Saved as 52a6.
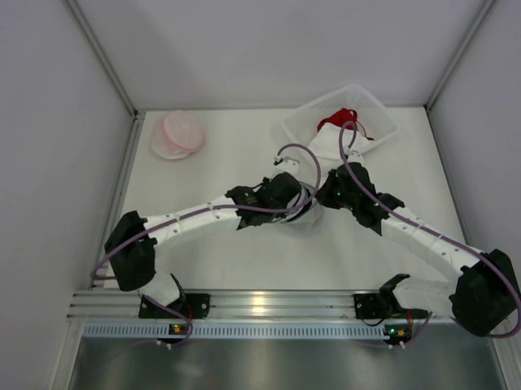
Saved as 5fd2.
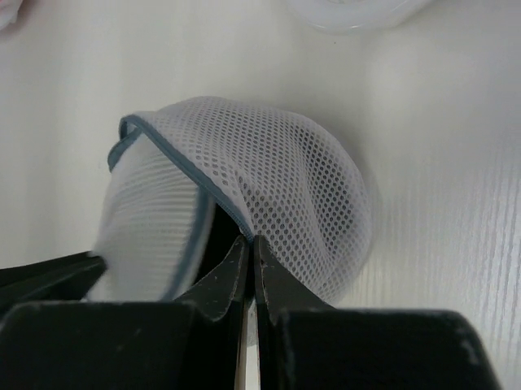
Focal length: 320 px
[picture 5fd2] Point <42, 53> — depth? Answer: 426 mm.
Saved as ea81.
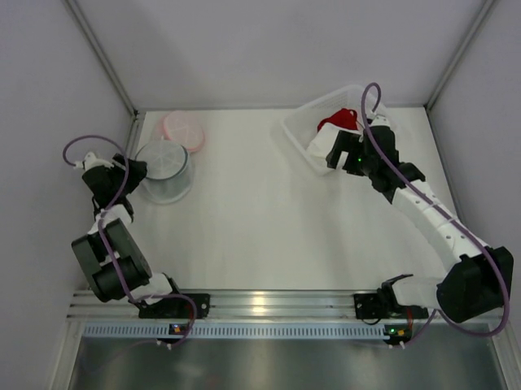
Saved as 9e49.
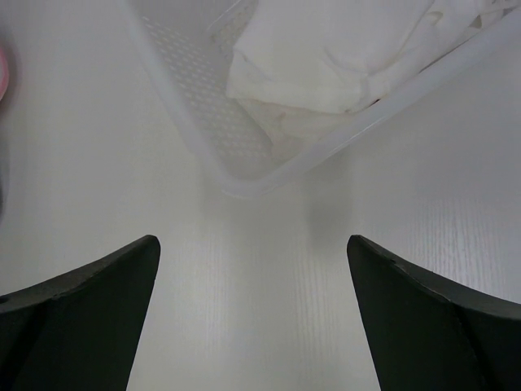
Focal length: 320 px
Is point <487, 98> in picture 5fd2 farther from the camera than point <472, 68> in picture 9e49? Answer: No.
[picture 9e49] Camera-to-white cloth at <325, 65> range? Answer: 258 mm.
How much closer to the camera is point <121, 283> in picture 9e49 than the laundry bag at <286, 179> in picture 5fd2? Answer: 69 mm.
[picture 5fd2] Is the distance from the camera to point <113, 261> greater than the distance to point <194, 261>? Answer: Yes.
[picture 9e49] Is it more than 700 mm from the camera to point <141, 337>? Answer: No.
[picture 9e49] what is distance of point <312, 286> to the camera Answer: 322 mm.
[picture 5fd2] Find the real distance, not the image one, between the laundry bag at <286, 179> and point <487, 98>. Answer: 148 mm.
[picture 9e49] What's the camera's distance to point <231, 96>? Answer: 320 mm.
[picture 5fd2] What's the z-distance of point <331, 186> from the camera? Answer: 207 mm.
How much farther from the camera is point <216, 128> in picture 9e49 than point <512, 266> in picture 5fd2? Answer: 74 mm.
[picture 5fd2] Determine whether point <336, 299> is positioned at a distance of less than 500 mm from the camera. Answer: Yes.
